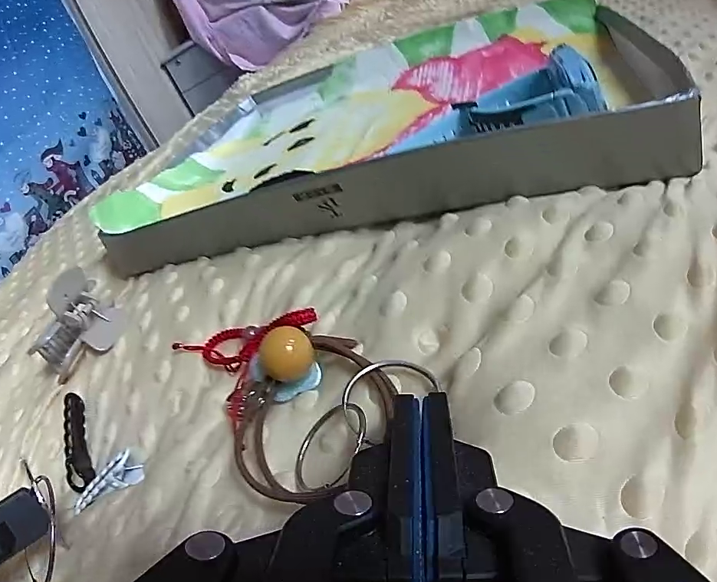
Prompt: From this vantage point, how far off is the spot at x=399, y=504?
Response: 8.0 centimeters

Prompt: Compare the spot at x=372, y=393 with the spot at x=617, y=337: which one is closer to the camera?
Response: the spot at x=617, y=337

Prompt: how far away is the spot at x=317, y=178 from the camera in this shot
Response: 19.4 centimeters

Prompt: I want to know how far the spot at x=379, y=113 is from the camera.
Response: 33.2 centimeters

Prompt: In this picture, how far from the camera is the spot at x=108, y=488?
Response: 16.7 centimeters

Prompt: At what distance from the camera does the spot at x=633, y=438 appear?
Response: 9.3 centimeters

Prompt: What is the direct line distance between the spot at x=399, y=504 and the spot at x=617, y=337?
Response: 7.6 centimeters

